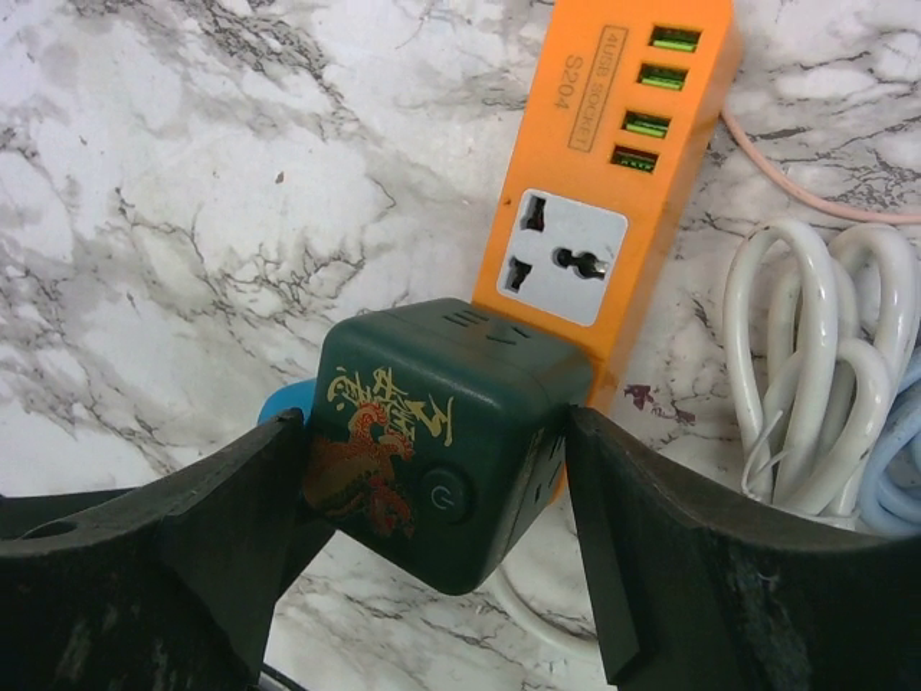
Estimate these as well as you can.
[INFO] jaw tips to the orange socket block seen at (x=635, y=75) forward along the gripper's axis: 71 mm.
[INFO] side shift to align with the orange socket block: 52 mm to the right.
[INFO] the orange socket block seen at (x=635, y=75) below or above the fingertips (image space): Above.
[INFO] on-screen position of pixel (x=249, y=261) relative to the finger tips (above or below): Above.
